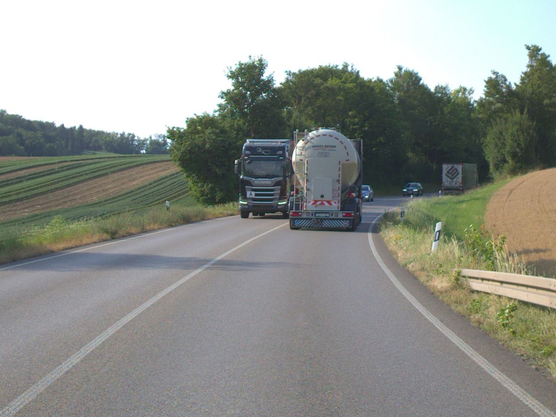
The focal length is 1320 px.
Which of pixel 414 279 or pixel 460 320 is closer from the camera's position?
pixel 460 320

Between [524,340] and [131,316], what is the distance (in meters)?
4.73

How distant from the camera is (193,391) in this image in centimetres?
1008

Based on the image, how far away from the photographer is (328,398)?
9776mm

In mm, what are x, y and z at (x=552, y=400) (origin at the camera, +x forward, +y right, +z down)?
(10021, 2088, 1447)

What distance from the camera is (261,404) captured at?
952cm

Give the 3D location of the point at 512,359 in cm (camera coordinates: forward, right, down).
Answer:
(1242, 221, 142)

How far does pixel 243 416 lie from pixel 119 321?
6514mm

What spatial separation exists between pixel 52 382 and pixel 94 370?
2.50 ft

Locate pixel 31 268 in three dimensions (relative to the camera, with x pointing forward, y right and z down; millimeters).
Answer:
(24823, -4634, 1122)

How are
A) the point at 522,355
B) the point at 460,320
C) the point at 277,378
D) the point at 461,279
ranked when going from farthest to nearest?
the point at 461,279, the point at 460,320, the point at 522,355, the point at 277,378

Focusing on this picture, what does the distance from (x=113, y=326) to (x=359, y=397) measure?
5342mm

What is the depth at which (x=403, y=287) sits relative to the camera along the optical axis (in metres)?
21.2

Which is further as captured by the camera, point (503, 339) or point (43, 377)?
point (503, 339)

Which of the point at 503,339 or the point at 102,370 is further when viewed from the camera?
the point at 503,339

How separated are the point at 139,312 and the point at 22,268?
355 inches

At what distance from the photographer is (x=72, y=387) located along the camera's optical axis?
10.1 meters

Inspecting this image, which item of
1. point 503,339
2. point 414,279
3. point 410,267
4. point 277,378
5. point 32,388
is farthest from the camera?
point 410,267

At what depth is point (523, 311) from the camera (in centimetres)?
1411

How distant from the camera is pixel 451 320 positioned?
1615cm

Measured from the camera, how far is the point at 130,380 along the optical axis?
1053 cm

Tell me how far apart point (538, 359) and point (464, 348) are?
2.93 ft

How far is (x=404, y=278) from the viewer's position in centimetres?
2330
